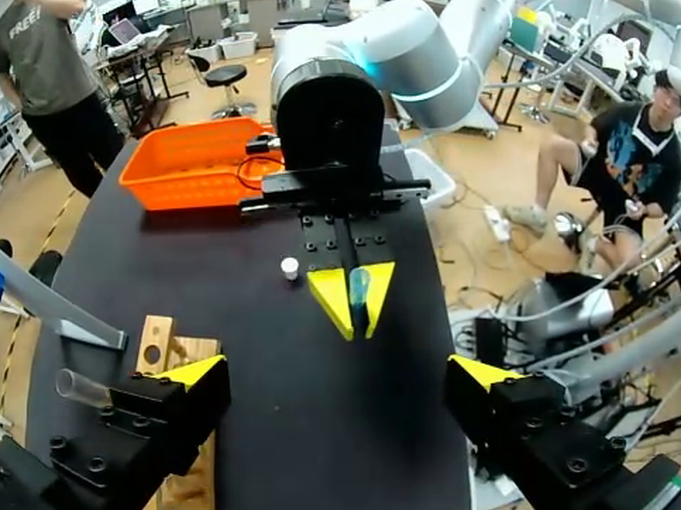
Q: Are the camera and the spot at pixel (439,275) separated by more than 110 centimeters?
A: No.
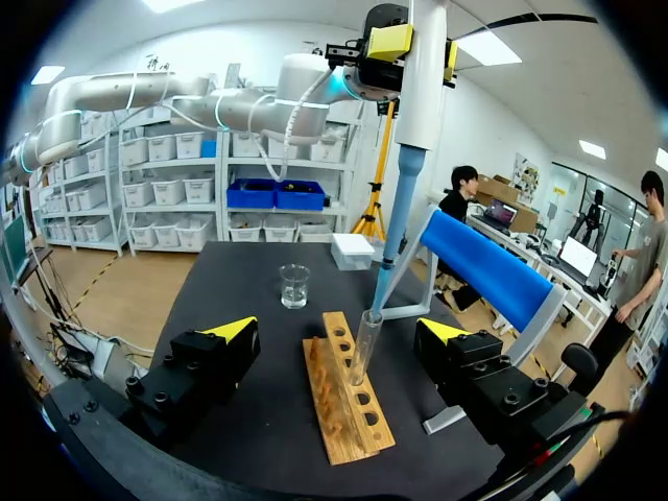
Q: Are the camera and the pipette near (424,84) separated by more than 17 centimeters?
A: No.
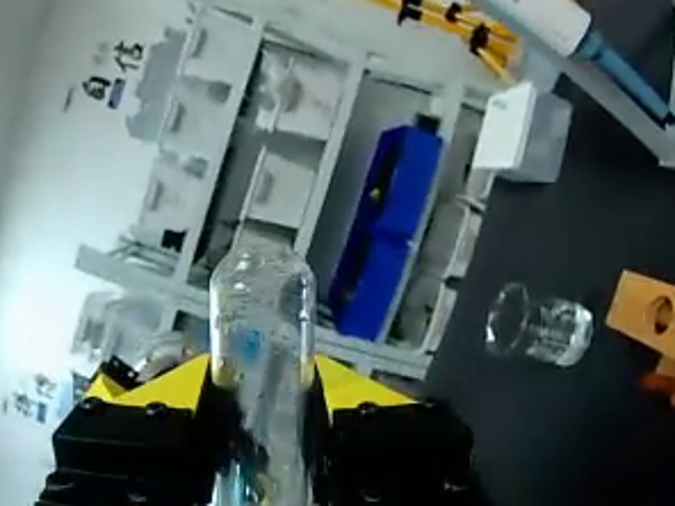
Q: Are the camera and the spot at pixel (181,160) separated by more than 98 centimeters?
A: Yes.
